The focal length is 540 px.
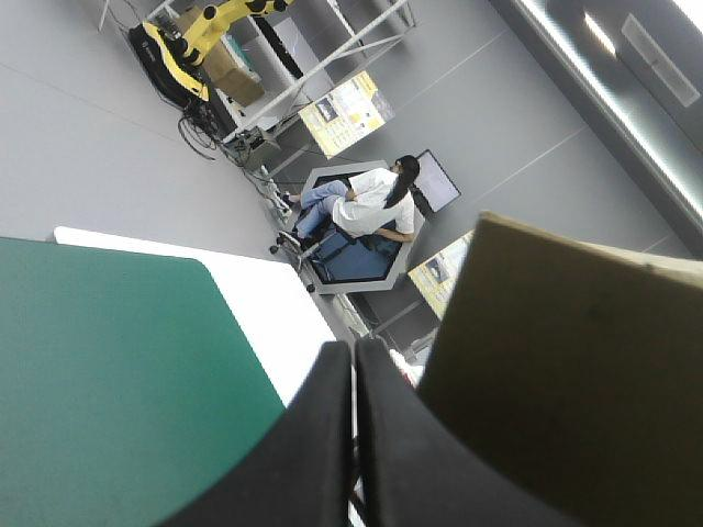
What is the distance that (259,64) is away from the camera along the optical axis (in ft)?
16.250

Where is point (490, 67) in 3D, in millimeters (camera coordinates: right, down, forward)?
(1228, -1456, 4689)

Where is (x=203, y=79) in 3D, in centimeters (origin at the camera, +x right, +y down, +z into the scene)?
(-120.1, -131.9, 457.2)

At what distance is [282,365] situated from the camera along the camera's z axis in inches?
58.92

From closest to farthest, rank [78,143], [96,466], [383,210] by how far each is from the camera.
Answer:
[96,466], [78,143], [383,210]

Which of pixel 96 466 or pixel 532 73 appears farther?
pixel 532 73

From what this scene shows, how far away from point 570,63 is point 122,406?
174.35 inches

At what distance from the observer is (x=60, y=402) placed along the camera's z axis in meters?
0.537

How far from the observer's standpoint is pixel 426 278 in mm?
4541

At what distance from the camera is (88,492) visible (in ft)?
1.650

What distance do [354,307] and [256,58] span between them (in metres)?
2.429

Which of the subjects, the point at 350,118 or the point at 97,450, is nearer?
the point at 97,450

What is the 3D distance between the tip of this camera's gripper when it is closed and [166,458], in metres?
0.575

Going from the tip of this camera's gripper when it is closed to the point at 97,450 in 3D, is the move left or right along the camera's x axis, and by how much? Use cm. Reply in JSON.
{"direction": "left", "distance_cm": 24.6}

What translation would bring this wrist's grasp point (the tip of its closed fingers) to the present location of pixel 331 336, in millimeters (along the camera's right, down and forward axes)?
(-62, 345, 1921)

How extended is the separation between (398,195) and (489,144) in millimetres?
1102

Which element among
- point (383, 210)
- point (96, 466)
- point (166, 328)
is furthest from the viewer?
point (383, 210)

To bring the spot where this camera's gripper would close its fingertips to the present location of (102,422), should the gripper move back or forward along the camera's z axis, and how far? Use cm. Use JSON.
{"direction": "forward", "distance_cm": 44.7}

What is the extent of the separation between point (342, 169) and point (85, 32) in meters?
2.048

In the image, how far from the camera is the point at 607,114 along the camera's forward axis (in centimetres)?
419.1

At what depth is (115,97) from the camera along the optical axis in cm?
335.5

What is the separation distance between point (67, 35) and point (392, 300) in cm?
308.0

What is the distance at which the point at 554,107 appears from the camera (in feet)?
14.991

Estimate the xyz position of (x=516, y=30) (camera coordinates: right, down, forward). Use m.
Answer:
(1.431, -1.749, 4.626)

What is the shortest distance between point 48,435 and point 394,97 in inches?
183.15

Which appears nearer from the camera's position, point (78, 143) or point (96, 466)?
point (96, 466)

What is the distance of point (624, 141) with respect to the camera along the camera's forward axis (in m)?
4.191
